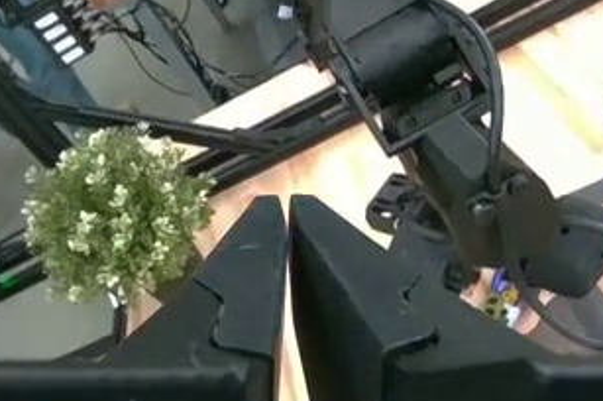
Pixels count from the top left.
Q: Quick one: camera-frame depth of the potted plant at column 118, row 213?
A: 57.8 centimetres
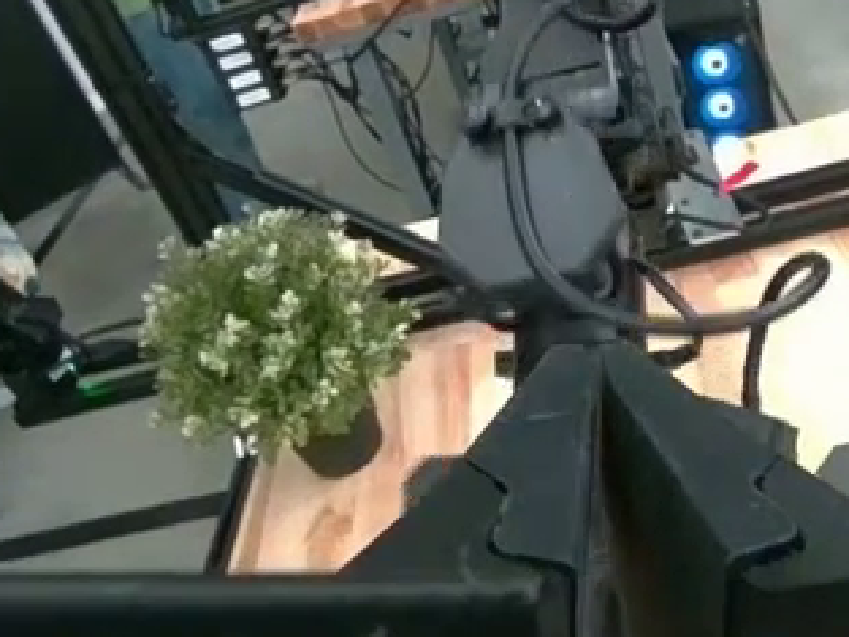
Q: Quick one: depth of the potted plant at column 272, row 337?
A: 56.8 centimetres
